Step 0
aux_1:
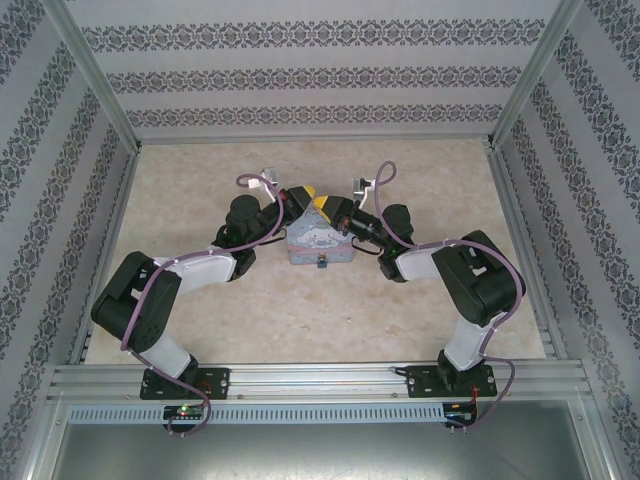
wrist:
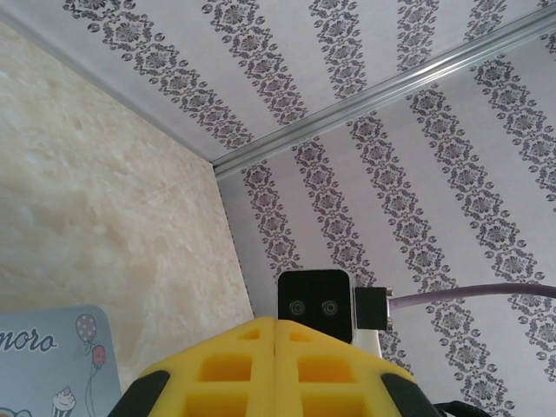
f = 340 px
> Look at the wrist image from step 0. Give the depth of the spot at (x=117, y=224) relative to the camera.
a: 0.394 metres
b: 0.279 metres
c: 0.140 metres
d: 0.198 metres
a: 0.394 metres
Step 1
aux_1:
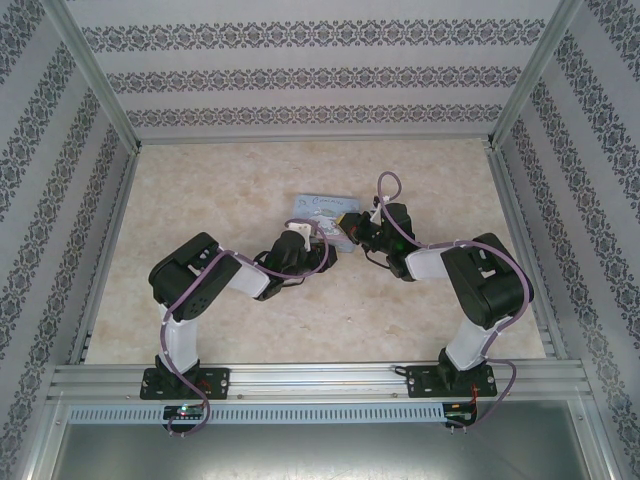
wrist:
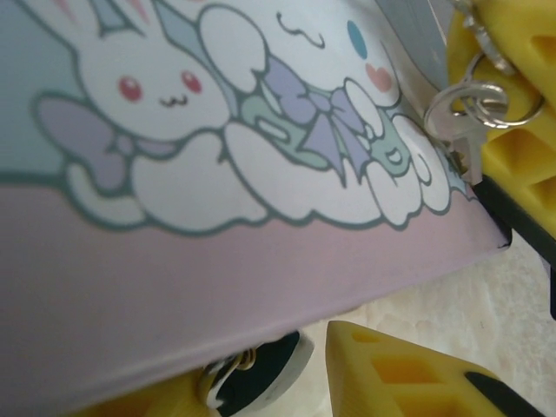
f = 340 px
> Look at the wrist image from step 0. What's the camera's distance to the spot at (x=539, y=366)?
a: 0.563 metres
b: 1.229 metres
a: 0.563 metres
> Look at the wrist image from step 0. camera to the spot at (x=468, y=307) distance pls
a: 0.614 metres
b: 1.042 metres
a: 0.614 metres
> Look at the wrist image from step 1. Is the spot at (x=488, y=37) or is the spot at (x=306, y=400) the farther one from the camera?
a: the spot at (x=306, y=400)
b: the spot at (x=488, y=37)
a: the spot at (x=306, y=400)
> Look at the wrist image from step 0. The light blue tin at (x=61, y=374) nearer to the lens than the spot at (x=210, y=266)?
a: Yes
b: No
a: Yes
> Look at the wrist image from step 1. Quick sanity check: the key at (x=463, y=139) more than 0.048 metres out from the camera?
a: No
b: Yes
b: Yes
